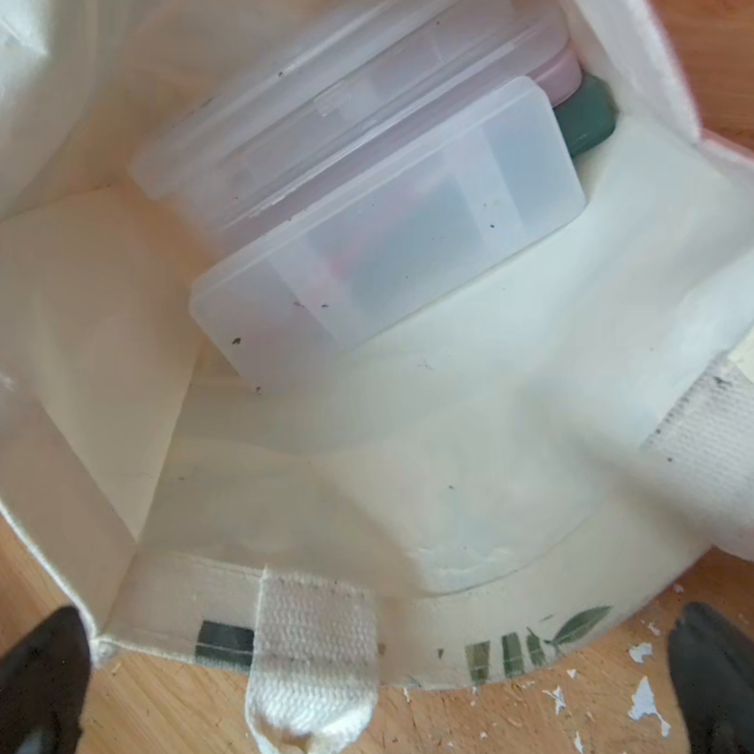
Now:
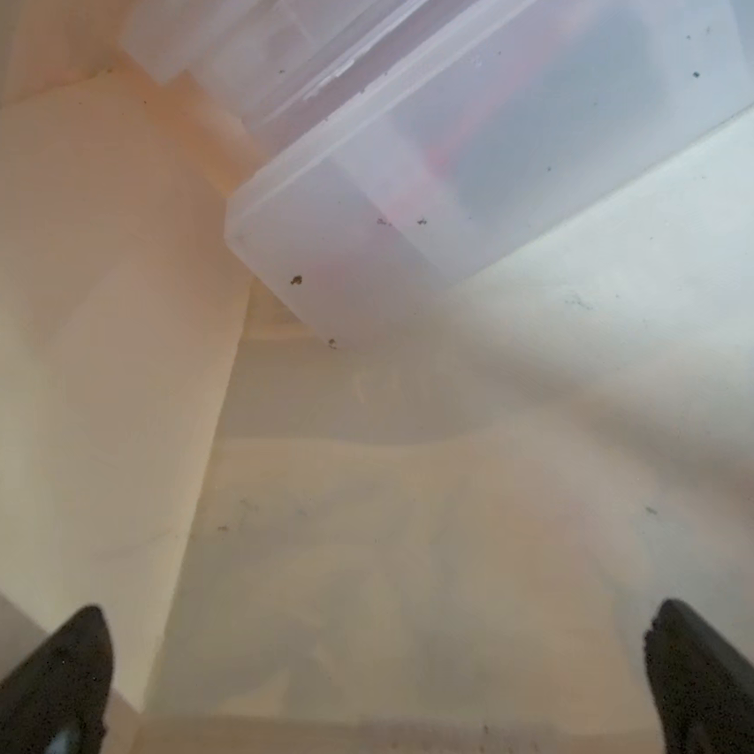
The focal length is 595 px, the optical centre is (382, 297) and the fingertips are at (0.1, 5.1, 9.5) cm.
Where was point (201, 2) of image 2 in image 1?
[189, 151]
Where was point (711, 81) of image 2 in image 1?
[501, 230]
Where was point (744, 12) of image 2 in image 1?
[518, 194]
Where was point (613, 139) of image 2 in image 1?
[447, 272]
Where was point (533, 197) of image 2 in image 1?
[399, 305]
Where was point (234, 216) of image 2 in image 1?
[199, 291]
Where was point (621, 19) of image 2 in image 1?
[450, 190]
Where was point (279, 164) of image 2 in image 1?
[233, 260]
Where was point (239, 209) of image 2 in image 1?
[203, 286]
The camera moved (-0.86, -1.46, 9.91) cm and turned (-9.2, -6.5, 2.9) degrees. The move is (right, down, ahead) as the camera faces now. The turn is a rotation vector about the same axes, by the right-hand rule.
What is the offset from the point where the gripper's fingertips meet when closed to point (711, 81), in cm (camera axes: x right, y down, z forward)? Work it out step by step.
Same point in image 1: (501, 230)
Lens distortion: small
With the camera's turn undone = (501, 230) rotated by (9.2, 6.5, -2.9) degrees = (572, 119)
Parallax in x = 572 - 711 = -139 px
Pixels from centre = 572 - 382 = 190 px
Depth = (focal length * move right - pixels from centre * move ahead) / parallax = (595 * (-0.86) - 190 * 9.91) / (-139) = (-511.7 - 1882.9) / (-139) = -2394.6 / (-139) = 17.2 cm
Right of the camera: about 9.5 cm
Down from the camera: about -5.8 cm
Offset = (right, down, depth) - fingertips = (9.5, -5.8, 17.2) - (0.1, 5.1, 9.5) = (9.4, -10.9, 7.7) cm
Between the fingers? no
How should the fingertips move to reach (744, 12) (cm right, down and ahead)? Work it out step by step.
Same point in image 1: (518, 194)
Lens distortion: small
With the camera's turn undone = (518, 194) rotated by (9.2, 6.5, -2.9) degrees = (591, 77)
Parallax in x = 591 - 744 = -153 px
Pixels from centre = 591 - 382 = 209 px
Depth = (focal length * move right - pixels from centre * move ahead) / parallax = (595 * (-0.86) - 209 * 9.91) / (-153) = (-511.7 - 2071.19) / (-153) = -2582.89 / (-153) = 16.9 cm
Right of the camera: about 10.3 cm
Down from the camera: about -7.6 cm
Offset = (right, down, depth) - fingertips = (10.3, -7.6, 16.9) - (0.1, 5.1, 9.5) = (10.2, -12.7, 7.4) cm
Between the fingers? no
